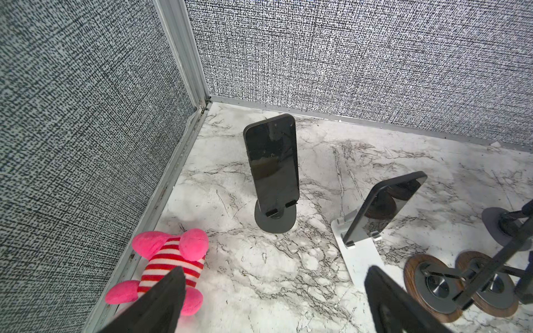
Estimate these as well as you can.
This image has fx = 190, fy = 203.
If a printed copy of the photo were rotated by 180 degrees twice, where would the pink striped plush toy be, left or right? Left.
A point further along the ray from the pink striped plush toy past the phone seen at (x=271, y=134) lies on which side of the phone, right or left? Right.
Treated as a south-up map, would the pink striped plush toy lie to the south of the phone? No.
In a list sorted by increasing x-coordinate, would an object exactly at the image centre come after or before the white stand seen at (x=361, y=257)? Before.
Rotating the picture 90 degrees counterclockwise, which would sit farther right, the pink striped plush toy or the phone? The pink striped plush toy.
